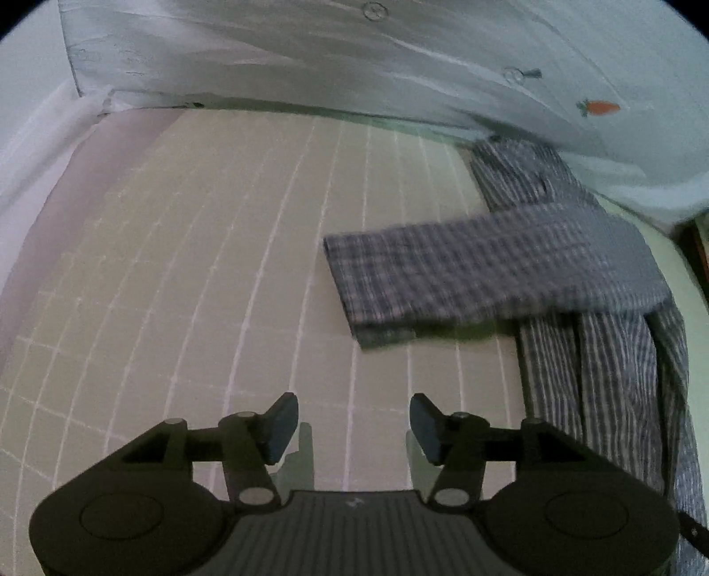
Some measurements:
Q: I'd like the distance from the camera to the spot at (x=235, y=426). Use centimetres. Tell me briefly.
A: 8.7 cm from the camera.
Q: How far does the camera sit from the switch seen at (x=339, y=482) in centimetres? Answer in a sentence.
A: I can't spot any switch.
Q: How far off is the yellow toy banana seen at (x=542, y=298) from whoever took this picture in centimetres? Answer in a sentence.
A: This photo doesn't show any yellow toy banana.
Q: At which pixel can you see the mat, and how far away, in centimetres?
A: (x=199, y=265), 22.7 cm
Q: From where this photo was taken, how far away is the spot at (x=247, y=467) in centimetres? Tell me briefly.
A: Maybe 6.7 cm.
